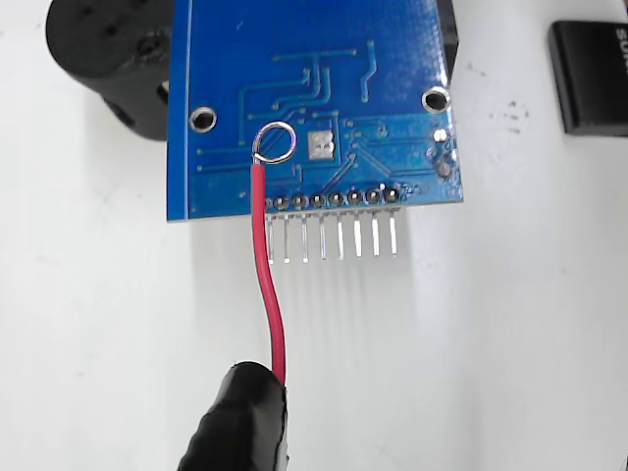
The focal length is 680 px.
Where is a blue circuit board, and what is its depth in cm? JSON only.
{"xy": [295, 88], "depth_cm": 20.1}
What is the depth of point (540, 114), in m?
0.27
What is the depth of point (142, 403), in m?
0.27
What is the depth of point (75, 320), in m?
0.28
